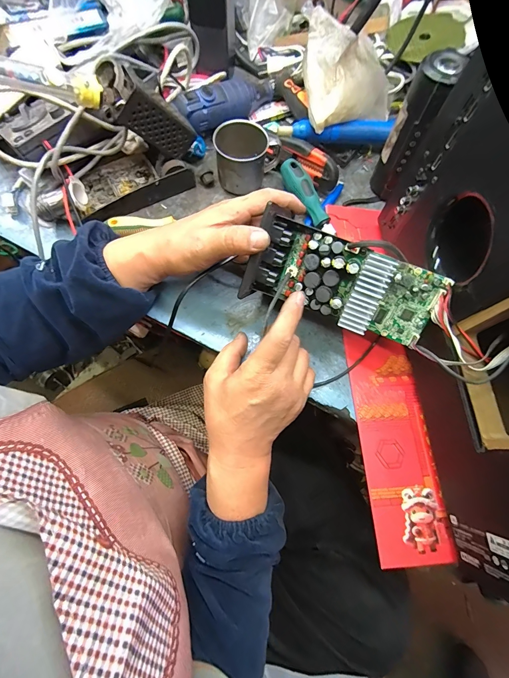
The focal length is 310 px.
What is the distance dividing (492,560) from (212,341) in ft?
1.047

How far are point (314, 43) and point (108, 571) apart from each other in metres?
0.558

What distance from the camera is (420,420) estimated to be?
0.342 m

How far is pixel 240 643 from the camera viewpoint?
0.943 ft

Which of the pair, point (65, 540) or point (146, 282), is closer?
point (65, 540)

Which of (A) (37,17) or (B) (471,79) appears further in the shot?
(A) (37,17)

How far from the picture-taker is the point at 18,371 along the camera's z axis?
345 millimetres

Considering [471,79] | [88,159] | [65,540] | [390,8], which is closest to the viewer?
[65,540]

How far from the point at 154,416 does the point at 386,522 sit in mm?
389

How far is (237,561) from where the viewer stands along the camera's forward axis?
289 millimetres

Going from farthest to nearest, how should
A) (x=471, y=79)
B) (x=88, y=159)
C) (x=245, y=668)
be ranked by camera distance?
(x=88, y=159) > (x=245, y=668) > (x=471, y=79)

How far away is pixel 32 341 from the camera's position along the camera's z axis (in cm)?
33.0

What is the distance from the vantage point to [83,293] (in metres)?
0.293

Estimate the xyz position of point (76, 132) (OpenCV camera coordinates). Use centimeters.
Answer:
(-20.6, -23.9, 35.5)

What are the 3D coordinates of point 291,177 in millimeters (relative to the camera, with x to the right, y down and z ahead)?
(49, -212, 402)

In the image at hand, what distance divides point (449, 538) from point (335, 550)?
0.511ft

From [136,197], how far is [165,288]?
127mm

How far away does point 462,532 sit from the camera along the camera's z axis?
0.913 feet

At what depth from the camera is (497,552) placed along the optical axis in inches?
9.39

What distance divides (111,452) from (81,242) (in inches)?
8.40

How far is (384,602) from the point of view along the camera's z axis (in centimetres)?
35.9

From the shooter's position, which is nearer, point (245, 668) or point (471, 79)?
point (471, 79)

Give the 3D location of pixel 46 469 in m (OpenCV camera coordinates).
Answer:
(-0.165, 0.103, 0.243)
